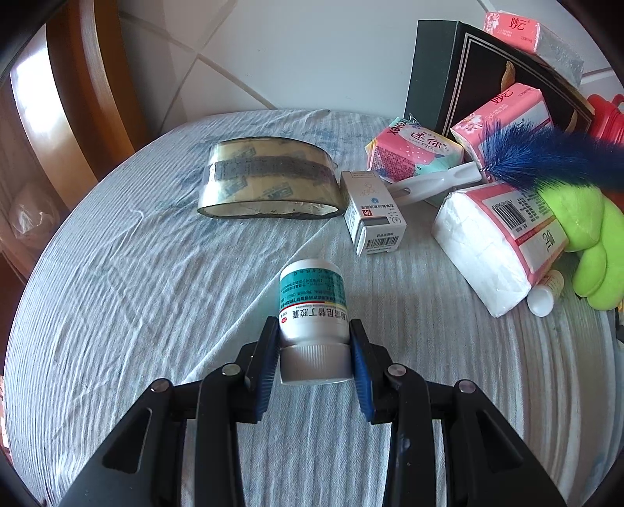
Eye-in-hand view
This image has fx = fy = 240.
Using depth, how far is the point at 270,87 from the blue-grey cloth at pixel 136,312? Use m. Number only. 0.387
Using depth, how far is the small white carton at pixel 374,218 from the white medicine bottle at pixel 312,296? Use m. Number only. 0.072
Using depth, how far is the point at 315,133 from the point at 169,187? Use m. Number only. 0.194
